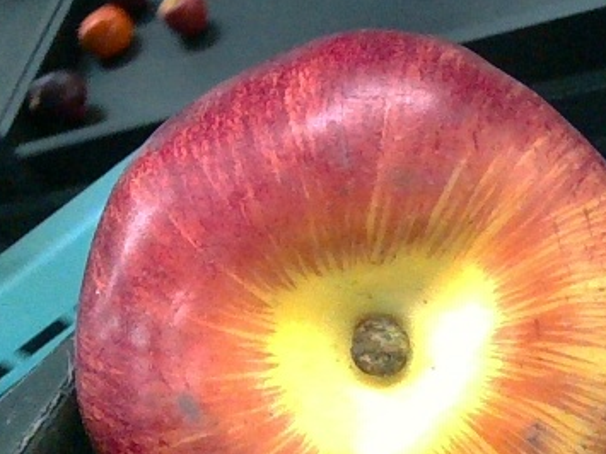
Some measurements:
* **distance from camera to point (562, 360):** 7.0 centimetres
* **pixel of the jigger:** Not in this picture
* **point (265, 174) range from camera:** 6.9 centimetres
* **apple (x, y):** (371, 306)
